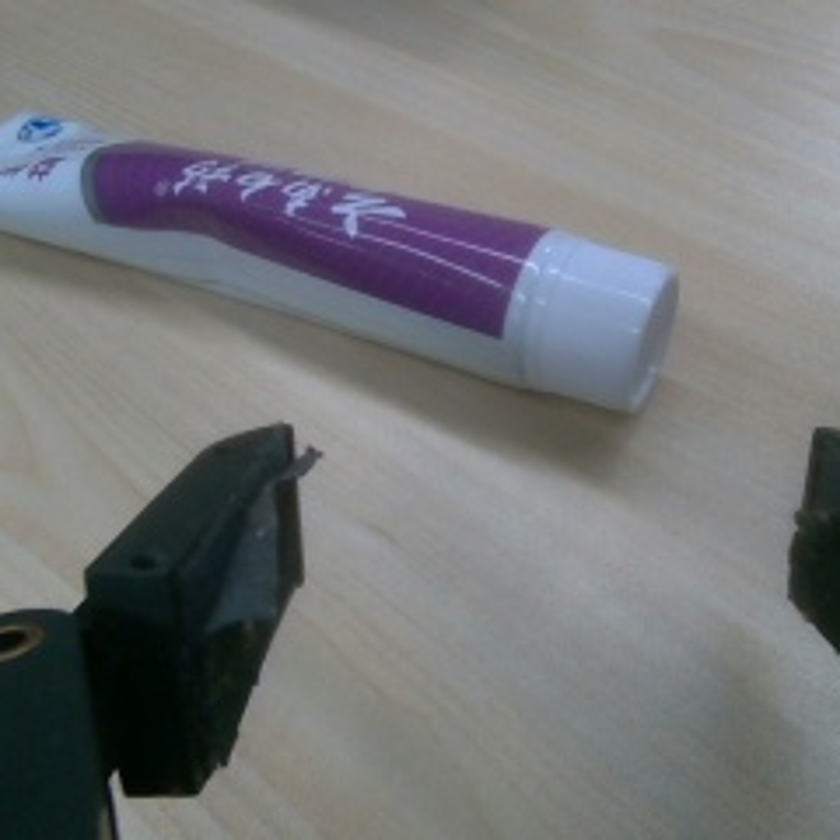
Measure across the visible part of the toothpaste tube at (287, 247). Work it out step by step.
Real span ~ 2.8 cm
Edge pixels: (273, 306), (306, 173)
Apparent span = sqrt((306 - 273)**2 + (306 - 173)**2) = 137 px
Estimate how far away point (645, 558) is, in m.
0.137
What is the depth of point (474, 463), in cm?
15.1
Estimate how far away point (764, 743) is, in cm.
11.9
